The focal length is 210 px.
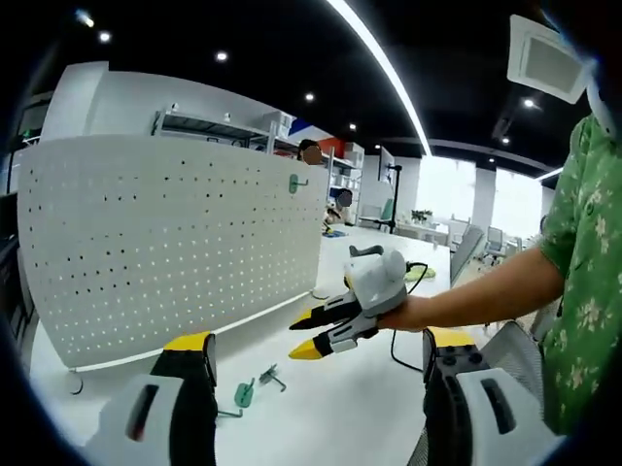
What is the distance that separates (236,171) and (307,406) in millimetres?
408

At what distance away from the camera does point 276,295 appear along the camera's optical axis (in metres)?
0.498

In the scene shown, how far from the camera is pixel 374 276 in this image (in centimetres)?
23.0

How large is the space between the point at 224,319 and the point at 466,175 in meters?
6.000

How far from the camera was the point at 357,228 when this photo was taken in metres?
2.018

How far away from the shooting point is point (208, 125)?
6.305 ft

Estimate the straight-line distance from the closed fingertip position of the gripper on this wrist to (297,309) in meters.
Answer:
0.417

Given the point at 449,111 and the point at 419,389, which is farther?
the point at 449,111

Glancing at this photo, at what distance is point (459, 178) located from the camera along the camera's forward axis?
4340 millimetres

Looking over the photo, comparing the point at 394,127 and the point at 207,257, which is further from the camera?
the point at 394,127

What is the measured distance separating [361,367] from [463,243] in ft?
3.776

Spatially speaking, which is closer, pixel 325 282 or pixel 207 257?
pixel 207 257

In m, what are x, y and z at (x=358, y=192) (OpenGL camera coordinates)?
(1.020, 1.092, -4.812)

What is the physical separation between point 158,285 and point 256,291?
0.223 meters

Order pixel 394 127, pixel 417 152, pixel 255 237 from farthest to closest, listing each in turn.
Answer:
pixel 417 152
pixel 394 127
pixel 255 237

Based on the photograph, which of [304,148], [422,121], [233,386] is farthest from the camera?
[422,121]

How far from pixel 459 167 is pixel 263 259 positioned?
5.875 metres

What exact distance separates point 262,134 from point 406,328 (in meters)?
2.785

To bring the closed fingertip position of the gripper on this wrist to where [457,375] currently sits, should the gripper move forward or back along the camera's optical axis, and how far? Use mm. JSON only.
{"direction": "back", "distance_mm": 72}

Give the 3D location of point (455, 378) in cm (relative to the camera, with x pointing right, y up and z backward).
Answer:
(5.4, -5.4, -5.1)

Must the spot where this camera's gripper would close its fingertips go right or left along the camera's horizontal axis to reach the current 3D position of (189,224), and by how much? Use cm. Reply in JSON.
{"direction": "left", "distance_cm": 20.2}

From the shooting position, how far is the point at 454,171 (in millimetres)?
4394

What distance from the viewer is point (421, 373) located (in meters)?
0.295

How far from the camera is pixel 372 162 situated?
5193 mm

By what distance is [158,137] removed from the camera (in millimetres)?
206

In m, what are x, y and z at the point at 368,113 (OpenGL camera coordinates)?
(1.105, 2.608, -3.618)

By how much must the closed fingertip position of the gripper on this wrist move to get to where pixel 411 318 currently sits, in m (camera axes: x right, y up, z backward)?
(0.134, -0.061, -0.120)
